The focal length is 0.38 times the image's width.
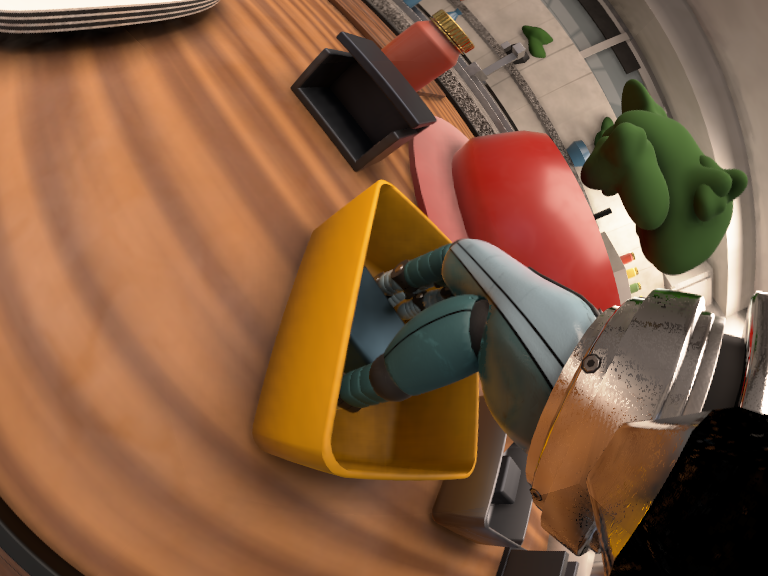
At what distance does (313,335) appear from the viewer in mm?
102

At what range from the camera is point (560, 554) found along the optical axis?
0.167 metres

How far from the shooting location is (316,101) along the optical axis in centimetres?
20.6

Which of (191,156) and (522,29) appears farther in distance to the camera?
(522,29)

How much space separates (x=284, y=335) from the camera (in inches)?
4.79

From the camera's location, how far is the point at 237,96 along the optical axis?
15.5 cm

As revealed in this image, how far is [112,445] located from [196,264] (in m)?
0.087

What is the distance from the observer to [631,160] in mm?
233

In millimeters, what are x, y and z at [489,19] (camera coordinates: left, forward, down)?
(-786, 1389, -2001)

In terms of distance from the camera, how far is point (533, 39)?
1320 mm

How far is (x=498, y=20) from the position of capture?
1.368 meters

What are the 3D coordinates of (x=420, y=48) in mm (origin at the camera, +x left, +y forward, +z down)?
(-38, 229, -251)

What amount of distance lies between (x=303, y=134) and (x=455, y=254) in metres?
0.161

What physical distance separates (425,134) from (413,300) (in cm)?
28.1

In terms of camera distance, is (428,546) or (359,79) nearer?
(428,546)

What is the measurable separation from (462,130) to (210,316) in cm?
69.3

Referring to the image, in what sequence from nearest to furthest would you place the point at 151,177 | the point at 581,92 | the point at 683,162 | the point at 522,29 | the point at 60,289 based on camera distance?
1. the point at 60,289
2. the point at 151,177
3. the point at 683,162
4. the point at 522,29
5. the point at 581,92

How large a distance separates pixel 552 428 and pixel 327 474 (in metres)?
0.123

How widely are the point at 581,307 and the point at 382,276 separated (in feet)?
0.371

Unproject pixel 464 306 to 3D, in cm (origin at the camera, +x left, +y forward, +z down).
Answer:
(-2.3, 8.0, 0.5)

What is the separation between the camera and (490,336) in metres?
0.069

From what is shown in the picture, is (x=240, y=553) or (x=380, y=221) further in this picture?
(x=380, y=221)

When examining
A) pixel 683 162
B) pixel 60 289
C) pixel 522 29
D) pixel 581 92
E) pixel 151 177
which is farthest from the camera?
pixel 581 92
